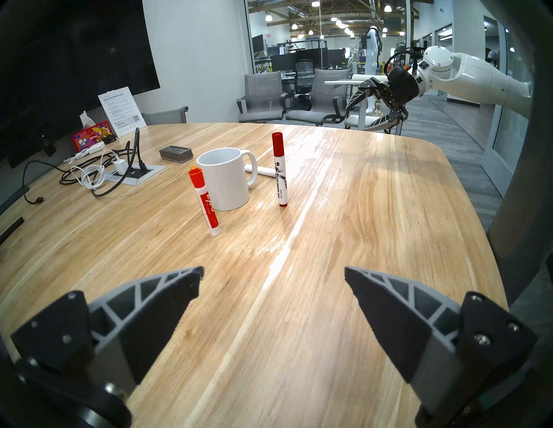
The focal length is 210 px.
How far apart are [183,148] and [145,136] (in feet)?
1.84

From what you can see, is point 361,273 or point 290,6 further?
point 290,6

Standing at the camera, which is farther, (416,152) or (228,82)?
(228,82)

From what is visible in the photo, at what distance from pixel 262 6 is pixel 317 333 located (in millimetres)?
6861

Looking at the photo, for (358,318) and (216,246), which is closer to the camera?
(358,318)

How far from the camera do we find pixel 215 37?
186.2 cm

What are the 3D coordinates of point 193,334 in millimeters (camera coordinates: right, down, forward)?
(-91, 135, 217)

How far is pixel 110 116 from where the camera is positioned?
1060 mm

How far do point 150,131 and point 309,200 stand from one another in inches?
44.71

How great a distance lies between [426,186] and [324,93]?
2.10m

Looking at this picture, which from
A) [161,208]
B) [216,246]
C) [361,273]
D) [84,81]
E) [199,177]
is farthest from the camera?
[84,81]

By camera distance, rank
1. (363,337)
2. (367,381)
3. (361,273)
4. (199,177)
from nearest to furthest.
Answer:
(361,273) < (367,381) < (363,337) < (199,177)

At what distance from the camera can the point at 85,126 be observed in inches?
37.81

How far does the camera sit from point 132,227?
1.272 feet

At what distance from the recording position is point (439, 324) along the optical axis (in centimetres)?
5.8

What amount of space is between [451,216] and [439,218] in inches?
1.11

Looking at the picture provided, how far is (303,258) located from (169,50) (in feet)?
6.54

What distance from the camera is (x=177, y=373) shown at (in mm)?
183

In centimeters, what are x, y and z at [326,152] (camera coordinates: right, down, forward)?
(14.7, -17.4, 59.5)

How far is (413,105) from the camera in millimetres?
4526

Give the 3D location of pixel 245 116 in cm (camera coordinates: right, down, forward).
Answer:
(-34.0, -111.6, 237.9)

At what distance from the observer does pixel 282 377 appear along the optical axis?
0.585 feet

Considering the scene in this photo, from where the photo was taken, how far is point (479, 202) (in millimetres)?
1495
